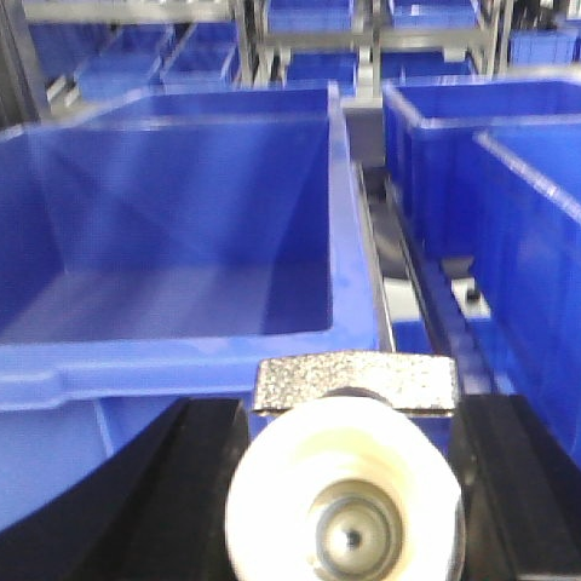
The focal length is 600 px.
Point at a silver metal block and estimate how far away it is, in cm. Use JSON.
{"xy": [356, 381], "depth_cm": 10.6}
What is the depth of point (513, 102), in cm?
98.4
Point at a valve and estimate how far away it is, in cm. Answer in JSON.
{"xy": [344, 490], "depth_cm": 9.1}
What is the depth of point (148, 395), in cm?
22.3
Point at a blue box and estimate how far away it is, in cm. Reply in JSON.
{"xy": [149, 364], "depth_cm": 21.9}
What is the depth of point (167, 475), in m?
0.086
